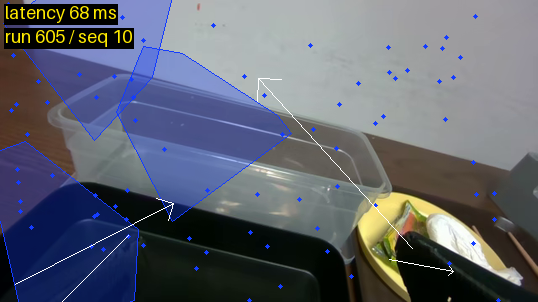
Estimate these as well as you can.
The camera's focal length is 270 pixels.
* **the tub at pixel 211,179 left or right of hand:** left
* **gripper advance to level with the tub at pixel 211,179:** 14.7 centimetres
